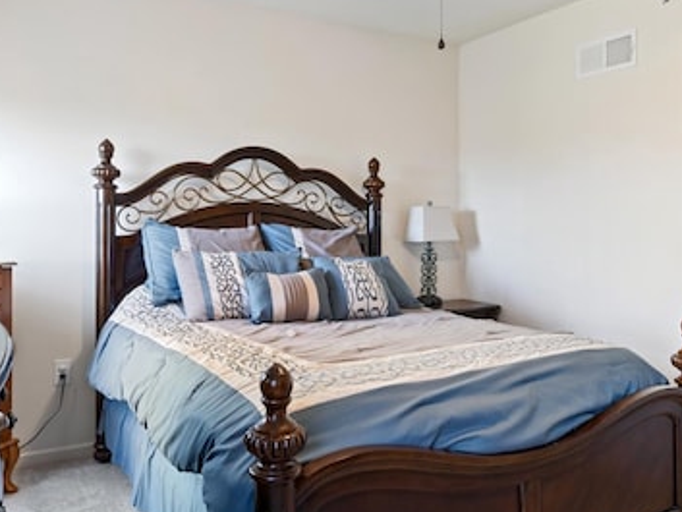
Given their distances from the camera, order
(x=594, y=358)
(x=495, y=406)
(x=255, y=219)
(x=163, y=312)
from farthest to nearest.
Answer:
(x=255, y=219)
(x=163, y=312)
(x=594, y=358)
(x=495, y=406)

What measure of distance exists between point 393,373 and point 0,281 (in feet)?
6.29

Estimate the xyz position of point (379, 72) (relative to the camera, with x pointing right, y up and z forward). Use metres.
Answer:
(0.27, 1.24, 4.48)

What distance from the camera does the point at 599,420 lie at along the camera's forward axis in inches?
80.6

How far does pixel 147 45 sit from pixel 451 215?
216 cm

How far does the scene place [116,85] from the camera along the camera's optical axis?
3694 millimetres

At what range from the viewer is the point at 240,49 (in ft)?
13.2

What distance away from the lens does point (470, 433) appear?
1.85 m

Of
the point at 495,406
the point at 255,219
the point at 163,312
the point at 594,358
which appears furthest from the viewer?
the point at 255,219

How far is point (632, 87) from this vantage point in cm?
352

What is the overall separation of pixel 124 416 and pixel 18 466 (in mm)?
776

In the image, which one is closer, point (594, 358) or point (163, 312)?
point (594, 358)

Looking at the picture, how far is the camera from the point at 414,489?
68.4 inches

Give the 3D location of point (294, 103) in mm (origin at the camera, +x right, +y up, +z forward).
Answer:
(-282, 956, 4189)

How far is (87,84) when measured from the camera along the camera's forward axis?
3627 mm

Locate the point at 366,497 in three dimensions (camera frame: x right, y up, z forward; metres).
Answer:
(0.07, -0.60, 1.69)

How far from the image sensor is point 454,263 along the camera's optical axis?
15.8 ft

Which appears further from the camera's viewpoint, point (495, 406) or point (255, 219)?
point (255, 219)

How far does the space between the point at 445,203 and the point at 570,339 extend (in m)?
2.33

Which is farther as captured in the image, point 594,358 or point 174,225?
point 174,225

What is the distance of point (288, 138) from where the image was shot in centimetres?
418

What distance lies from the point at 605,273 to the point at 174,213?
2.48 metres

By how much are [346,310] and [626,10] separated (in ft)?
7.33
